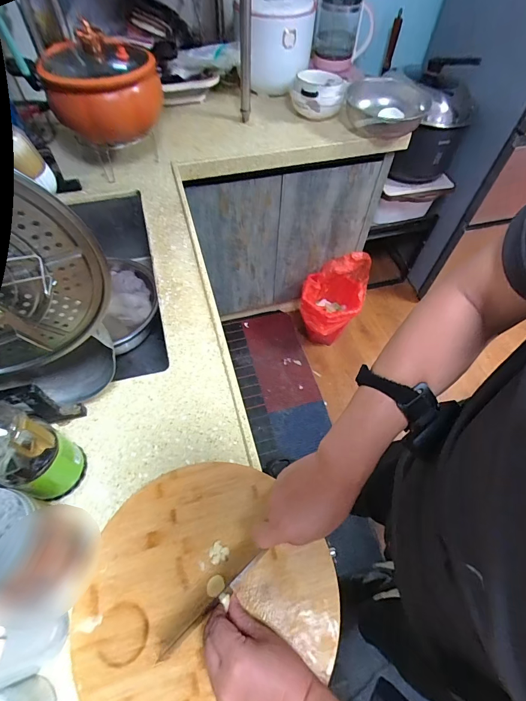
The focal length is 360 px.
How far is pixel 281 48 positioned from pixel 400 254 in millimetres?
1072

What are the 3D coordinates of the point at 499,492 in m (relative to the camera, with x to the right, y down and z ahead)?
(0.168, 0.100, 0.252)

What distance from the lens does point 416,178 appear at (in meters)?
1.385

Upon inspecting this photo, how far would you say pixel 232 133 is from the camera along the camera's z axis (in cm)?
112.9

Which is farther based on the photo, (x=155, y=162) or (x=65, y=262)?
(x=155, y=162)

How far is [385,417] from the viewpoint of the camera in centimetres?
36.6

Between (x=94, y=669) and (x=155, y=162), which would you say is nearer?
(x=94, y=669)

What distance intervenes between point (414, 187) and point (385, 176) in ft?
0.624

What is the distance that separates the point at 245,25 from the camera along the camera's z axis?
3.398 ft

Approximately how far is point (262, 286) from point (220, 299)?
203 millimetres

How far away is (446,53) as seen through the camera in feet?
4.027

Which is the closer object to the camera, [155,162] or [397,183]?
[155,162]

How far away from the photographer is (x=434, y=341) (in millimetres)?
357

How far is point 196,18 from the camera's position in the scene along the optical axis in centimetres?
121.9

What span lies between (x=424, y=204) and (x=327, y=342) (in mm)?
728

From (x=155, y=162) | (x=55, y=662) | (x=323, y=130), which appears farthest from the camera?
(x=323, y=130)

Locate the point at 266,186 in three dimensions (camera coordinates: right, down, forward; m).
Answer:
(0.013, -0.546, 1.185)

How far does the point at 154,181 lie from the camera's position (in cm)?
95.8

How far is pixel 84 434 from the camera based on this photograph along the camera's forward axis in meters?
0.575

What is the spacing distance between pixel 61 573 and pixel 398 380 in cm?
46.9

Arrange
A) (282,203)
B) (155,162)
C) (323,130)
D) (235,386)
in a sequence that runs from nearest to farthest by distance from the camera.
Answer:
1. (235,386)
2. (155,162)
3. (323,130)
4. (282,203)

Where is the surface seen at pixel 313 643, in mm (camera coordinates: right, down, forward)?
(59, 348, 422)

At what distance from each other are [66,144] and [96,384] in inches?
36.08
